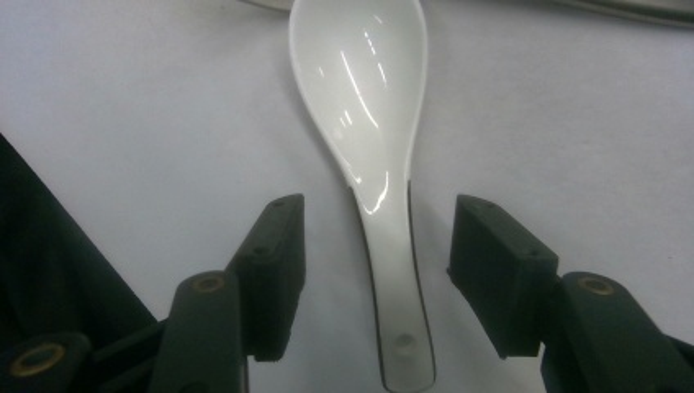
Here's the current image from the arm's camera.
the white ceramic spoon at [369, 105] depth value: 0.110 m
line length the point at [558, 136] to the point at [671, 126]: 0.038 m
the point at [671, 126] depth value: 0.121 m
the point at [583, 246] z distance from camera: 0.120 m
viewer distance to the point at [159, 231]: 0.125 m
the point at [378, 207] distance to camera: 0.119 m
